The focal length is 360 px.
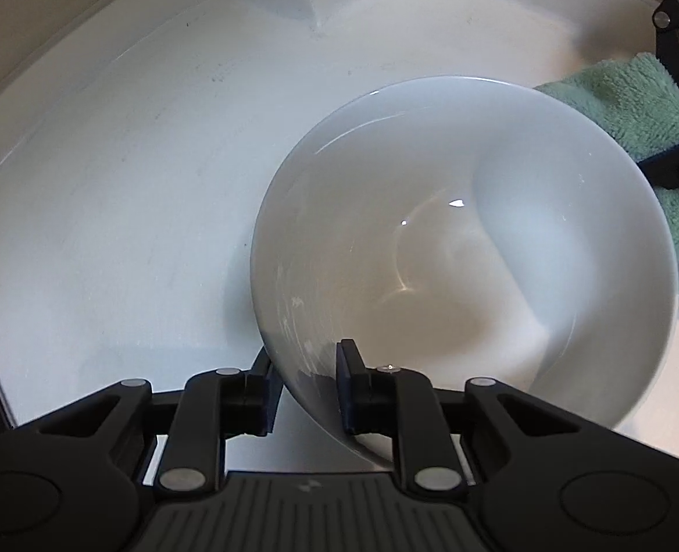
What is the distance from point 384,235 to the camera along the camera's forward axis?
15.4 centimetres

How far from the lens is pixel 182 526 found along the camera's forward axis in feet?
0.135

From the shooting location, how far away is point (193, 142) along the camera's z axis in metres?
0.186

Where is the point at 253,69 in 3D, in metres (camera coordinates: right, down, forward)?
(-0.055, -0.134, 0.204)

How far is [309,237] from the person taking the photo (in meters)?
0.136

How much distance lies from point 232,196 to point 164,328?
0.072 m

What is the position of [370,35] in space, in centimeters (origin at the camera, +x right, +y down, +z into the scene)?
(2.4, -16.6, 21.1)

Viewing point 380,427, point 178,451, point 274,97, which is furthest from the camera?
point 274,97

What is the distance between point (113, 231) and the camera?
0.169 m

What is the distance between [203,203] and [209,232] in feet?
0.058

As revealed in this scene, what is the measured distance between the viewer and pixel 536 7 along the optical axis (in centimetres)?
22.3

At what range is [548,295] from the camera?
6.00 inches

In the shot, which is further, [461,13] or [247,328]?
[461,13]

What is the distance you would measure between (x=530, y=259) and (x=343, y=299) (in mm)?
92

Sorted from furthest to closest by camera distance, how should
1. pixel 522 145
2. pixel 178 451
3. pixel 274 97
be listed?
pixel 274 97 > pixel 522 145 > pixel 178 451

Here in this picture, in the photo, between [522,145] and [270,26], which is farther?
[270,26]

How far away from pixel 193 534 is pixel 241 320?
115 millimetres

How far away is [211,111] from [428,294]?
0.161m

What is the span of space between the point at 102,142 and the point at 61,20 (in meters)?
0.166

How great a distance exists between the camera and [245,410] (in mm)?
88

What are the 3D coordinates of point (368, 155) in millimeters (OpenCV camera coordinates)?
(12, -48, 140)

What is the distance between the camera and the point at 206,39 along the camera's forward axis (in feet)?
0.724

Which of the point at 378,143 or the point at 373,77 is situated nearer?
the point at 378,143
